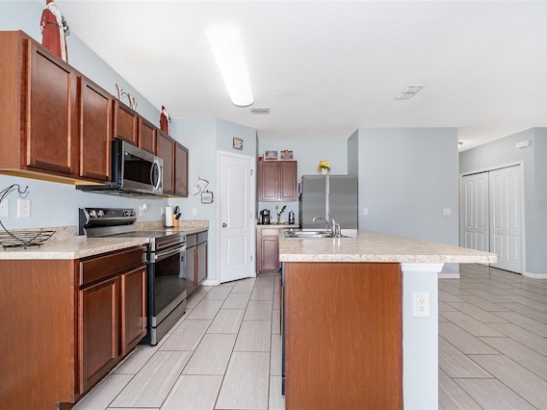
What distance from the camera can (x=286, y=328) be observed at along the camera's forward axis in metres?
1.62

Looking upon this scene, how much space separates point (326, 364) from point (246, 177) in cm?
385

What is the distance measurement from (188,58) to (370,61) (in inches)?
67.7

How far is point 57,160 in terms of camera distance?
1.83 metres

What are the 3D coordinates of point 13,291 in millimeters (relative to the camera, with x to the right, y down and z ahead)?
(-1358, 450, 1579)

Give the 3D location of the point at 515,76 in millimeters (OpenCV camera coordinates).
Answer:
(2559, -1361, 3353)

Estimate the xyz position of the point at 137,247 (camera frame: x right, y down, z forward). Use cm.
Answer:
(-104, 33, 233)

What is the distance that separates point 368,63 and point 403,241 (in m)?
1.79

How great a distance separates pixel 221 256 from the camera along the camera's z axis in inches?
184

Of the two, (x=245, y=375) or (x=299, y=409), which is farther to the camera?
(x=245, y=375)

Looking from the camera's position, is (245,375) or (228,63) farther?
(228,63)

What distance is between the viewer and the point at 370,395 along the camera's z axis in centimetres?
159

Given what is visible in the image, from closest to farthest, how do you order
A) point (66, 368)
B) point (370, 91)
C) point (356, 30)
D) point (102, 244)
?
point (66, 368)
point (102, 244)
point (356, 30)
point (370, 91)

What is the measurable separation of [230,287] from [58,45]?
3484 mm

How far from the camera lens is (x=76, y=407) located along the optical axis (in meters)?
1.75

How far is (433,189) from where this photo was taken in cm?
532

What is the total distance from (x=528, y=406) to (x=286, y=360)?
146 centimetres

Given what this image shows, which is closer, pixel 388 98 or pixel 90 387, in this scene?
pixel 90 387

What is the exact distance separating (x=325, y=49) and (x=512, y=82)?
2.31 metres

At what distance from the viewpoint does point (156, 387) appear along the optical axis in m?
1.95

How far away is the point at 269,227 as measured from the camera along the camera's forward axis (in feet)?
18.1

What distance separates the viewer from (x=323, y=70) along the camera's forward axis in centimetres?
316

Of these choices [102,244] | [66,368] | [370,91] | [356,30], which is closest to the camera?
[66,368]
